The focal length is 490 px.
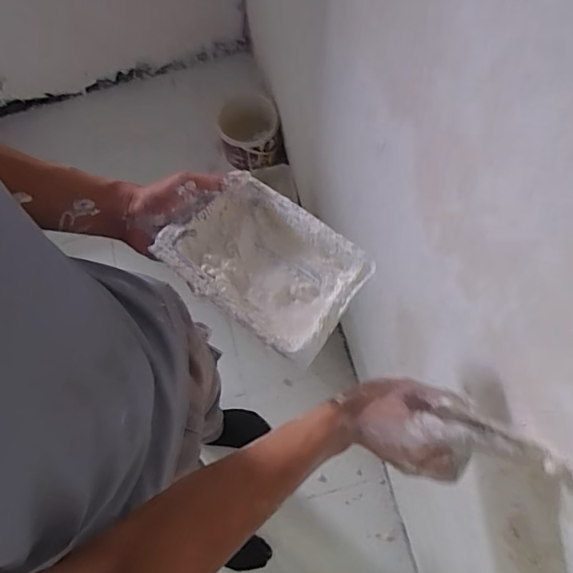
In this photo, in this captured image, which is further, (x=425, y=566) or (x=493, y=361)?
(x=425, y=566)

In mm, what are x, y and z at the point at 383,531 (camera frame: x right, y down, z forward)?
(233, 588, 1178)

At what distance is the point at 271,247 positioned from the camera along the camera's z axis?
1.607ft

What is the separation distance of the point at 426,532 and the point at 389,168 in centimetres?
80.9

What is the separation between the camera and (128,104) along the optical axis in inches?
63.01

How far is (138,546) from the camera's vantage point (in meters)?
0.376

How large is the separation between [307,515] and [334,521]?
0.217 ft

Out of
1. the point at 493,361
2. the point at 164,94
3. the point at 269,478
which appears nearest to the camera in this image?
the point at 269,478

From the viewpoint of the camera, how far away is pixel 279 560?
1.174m

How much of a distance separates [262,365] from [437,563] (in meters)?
0.609

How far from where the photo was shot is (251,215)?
1.631 feet

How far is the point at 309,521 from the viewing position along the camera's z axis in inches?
47.57

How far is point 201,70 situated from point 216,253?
4.323 feet

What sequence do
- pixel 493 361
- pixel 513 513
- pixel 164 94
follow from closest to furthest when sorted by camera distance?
pixel 493 361 → pixel 513 513 → pixel 164 94

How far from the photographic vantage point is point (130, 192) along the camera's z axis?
0.473 m

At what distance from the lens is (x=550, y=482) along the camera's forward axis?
1.354 feet

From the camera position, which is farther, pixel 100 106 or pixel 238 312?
pixel 100 106

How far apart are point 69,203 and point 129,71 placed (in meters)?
1.329

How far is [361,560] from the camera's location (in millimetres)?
1150

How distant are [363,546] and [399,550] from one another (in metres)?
0.089

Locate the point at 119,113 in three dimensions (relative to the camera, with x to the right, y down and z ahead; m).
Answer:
(-0.544, -0.564, 1.600)

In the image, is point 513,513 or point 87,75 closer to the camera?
point 513,513

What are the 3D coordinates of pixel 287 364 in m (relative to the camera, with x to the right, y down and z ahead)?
(0.003, 0.208, 1.310)
